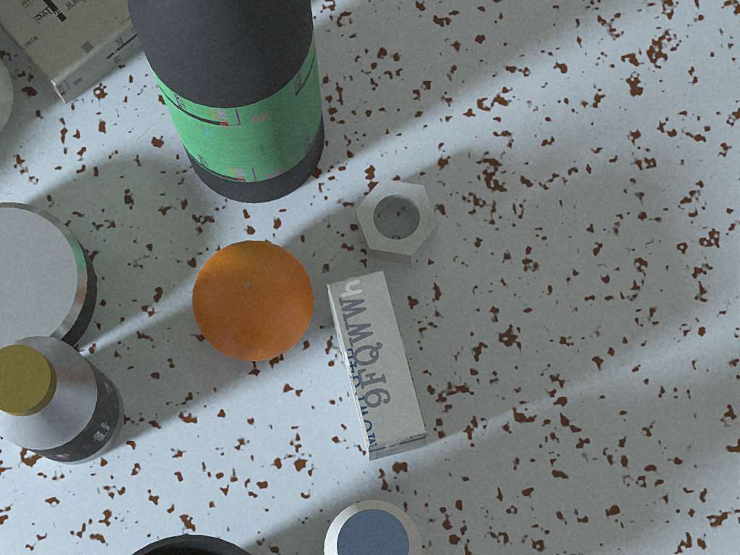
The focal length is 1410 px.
Query: How far into the scene is the nut at pixel <403, 198>, counting from the camera in centimetres?
Result: About 74.3 cm from the camera.
Query: Determine whether the bottle at pixel <57, 402> or the point at <150, 244> is closer to the camera.
Result: The bottle at pixel <57, 402> is the nearer one.
Query: If I drew a straight line from the box at pixel <376, 365> to the nut at pixel <403, 198>, how long would it be in centimetres?
Result: Around 11.3 cm, point to point.
